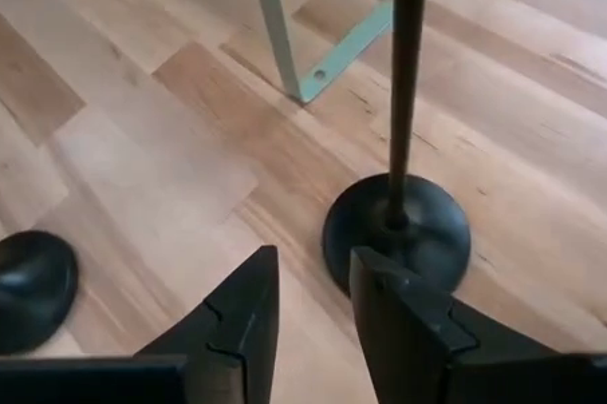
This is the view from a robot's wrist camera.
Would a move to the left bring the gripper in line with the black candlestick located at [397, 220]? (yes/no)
No
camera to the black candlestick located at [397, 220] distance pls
186 millimeters
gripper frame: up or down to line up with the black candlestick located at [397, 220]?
Down
